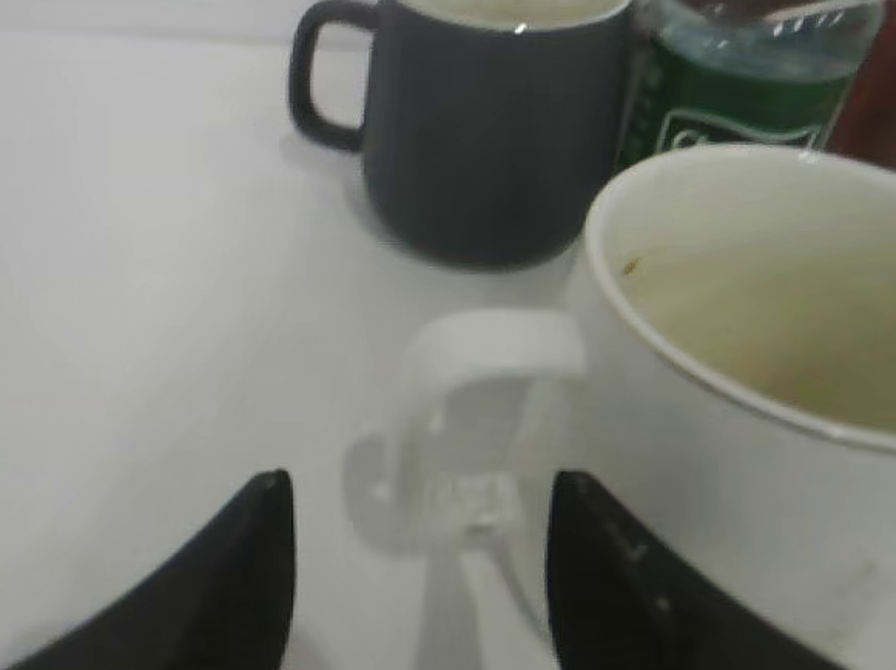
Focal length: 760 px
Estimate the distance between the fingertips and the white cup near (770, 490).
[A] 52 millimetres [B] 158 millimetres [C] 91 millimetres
[A]
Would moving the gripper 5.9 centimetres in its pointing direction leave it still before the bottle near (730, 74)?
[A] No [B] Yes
[B]
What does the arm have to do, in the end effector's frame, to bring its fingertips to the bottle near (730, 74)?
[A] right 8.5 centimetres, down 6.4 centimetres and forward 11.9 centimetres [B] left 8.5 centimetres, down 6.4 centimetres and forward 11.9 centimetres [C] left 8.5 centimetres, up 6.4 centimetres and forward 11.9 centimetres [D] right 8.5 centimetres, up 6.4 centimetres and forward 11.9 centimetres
[D]
